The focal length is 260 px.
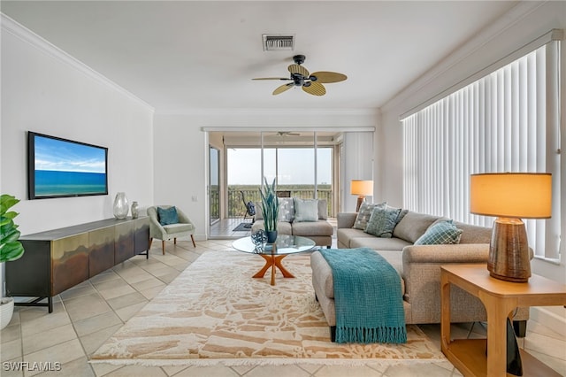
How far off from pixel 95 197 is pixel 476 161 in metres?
4.95

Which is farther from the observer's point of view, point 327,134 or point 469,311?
point 327,134

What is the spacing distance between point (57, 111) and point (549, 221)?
198 inches

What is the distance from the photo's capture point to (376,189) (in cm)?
566

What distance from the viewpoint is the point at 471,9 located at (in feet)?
7.55

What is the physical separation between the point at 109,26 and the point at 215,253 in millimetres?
3350

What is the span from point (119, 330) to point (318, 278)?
1.69 meters

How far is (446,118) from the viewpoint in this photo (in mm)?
3508

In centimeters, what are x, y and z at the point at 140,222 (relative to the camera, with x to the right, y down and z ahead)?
(-222, 53, 397)

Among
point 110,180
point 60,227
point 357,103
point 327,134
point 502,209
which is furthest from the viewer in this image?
point 327,134

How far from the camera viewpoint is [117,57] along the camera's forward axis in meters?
3.15

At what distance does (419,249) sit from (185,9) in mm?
2813

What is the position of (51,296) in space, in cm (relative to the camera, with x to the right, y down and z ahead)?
(-218, 102, 241)

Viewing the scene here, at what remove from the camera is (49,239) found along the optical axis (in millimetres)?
2420

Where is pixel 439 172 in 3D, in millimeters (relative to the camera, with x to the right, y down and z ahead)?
(2239, -233, 3646)

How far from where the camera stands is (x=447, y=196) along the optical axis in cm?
347

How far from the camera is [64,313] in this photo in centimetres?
241

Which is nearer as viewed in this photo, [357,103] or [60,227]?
[60,227]

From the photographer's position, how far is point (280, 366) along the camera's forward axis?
168 centimetres

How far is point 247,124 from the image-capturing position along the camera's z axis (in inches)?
216

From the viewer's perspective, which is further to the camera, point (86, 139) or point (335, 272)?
point (86, 139)

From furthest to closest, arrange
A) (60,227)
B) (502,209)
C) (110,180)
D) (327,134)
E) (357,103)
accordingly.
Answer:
(327,134), (357,103), (110,180), (60,227), (502,209)

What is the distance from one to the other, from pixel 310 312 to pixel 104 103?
4.14m
